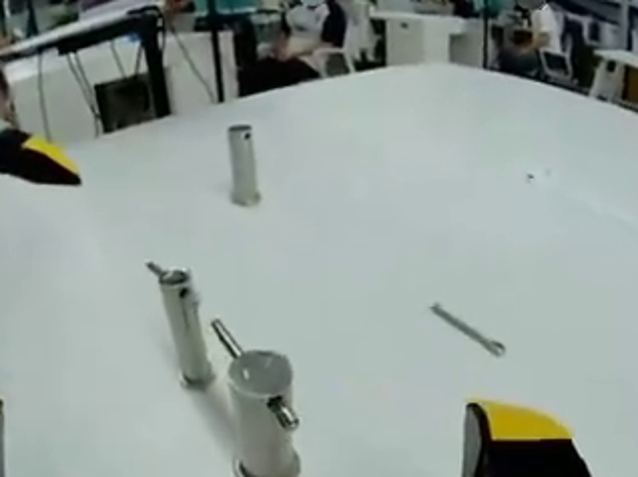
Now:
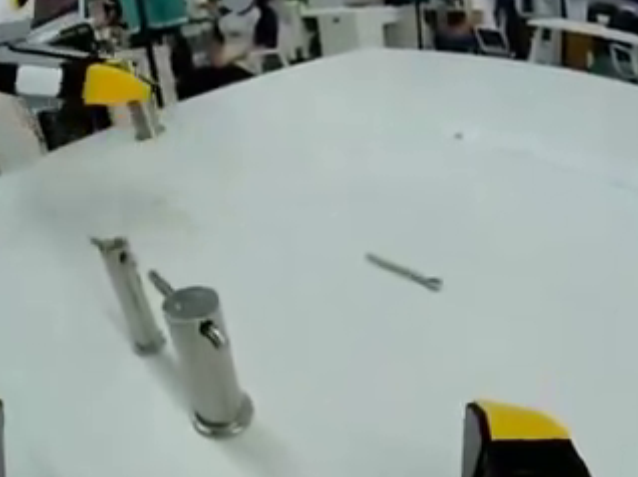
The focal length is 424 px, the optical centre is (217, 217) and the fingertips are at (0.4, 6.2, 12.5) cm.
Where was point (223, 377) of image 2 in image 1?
[279, 443]
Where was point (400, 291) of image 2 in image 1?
[461, 352]
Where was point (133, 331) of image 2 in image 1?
[182, 362]
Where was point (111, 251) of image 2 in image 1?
[171, 284]
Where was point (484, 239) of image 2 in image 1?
[547, 302]
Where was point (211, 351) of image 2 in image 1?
[276, 427]
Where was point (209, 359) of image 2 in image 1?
[269, 425]
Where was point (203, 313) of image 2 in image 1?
[274, 387]
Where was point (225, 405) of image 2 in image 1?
[273, 463]
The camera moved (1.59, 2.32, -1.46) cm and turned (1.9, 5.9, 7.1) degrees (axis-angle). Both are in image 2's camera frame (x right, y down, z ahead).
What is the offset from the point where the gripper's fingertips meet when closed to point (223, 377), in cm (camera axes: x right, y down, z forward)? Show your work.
Match in image 1: (279, 443)
Lens distortion: too large to triangulate
Depth ≈ 14.6 cm
Right of the camera ≈ 0.2 cm
Down from the camera ≈ 5.8 cm
From the fingertips = (right, down, depth) - fingertips = (0.2, 5.8, 14.6) - (0.4, 6.2, 12.5) = (-0.2, -0.4, 2.1) cm
Between the fingers? no
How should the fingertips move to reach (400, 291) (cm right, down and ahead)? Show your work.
Match in image 1: (461, 352)
Lens distortion: too large to triangulate
Depth ≈ 21.4 cm
Right of the camera ≈ 10.0 cm
Down from the camera ≈ 4.1 cm
From the fingertips = (right, down, depth) - fingertips = (10.0, 4.1, 21.4) - (0.4, 6.2, 12.5) = (9.6, -2.1, 8.9) cm
Between the fingers? no
